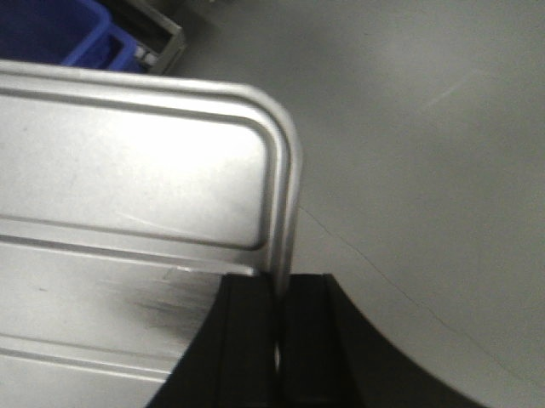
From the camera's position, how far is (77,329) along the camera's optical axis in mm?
124

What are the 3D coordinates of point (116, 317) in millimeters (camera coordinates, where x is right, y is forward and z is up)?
(-44, 120, -36)

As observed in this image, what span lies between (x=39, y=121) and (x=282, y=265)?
0.255 ft

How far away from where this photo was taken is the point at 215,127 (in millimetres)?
113

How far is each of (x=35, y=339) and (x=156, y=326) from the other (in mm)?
41

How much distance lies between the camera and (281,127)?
10.9 centimetres

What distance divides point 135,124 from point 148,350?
0.067 metres

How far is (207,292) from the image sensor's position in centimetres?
11.7

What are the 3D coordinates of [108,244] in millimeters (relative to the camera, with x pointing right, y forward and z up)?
(-42, 110, -14)

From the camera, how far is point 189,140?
4.52 inches

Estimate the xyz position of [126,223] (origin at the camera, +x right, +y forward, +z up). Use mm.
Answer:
(-37, 109, -9)

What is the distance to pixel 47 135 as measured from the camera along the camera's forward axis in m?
0.119

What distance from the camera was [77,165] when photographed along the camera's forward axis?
11.7 centimetres

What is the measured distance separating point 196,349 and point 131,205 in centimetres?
4.4

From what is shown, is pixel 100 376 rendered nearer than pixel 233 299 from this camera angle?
No

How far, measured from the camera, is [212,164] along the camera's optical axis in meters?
0.116

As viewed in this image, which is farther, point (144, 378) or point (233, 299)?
point (144, 378)

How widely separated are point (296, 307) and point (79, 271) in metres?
0.060

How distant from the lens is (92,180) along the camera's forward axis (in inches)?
4.41
